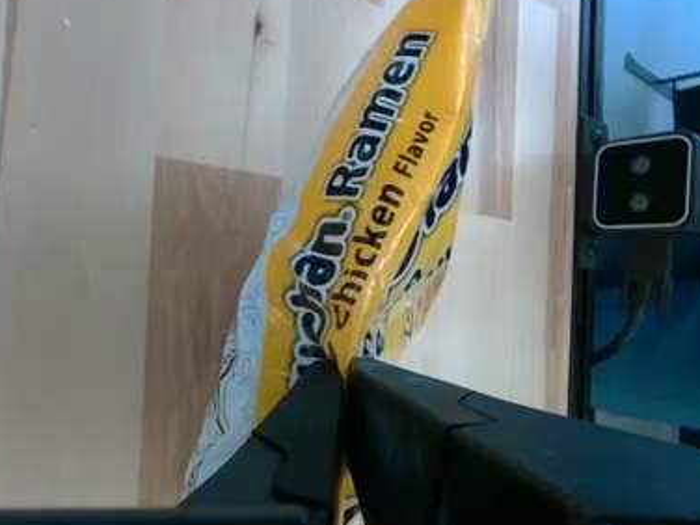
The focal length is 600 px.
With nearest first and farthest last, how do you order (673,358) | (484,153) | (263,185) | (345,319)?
(345,319), (263,185), (484,153), (673,358)

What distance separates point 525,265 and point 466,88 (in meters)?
0.191

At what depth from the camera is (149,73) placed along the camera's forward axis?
0.573 ft

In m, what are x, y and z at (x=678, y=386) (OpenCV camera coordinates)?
(0.366, 0.140, 0.710)

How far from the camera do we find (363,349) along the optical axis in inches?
4.27

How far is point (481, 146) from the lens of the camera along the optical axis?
27.9 cm

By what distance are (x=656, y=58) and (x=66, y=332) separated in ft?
7.673

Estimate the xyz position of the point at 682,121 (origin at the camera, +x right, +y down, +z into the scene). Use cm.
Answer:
(104.6, -44.4, 204.4)

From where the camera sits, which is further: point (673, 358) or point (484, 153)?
point (673, 358)

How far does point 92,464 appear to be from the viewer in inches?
6.26

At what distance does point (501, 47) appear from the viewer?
291mm

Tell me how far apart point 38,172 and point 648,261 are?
275 mm

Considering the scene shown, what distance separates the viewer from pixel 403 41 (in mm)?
123

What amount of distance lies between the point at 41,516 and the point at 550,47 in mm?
332

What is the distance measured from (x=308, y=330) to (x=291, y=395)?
2.1cm

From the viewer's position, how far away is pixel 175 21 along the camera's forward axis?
0.181 meters

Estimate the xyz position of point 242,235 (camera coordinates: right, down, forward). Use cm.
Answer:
(-3.5, -0.9, 19.4)

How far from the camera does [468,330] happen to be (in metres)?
0.270

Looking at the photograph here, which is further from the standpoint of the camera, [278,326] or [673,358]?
[673,358]

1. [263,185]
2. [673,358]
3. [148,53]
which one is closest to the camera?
[148,53]

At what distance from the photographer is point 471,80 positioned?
0.407 feet

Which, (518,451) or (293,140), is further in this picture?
(293,140)

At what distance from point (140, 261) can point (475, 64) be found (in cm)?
10.5
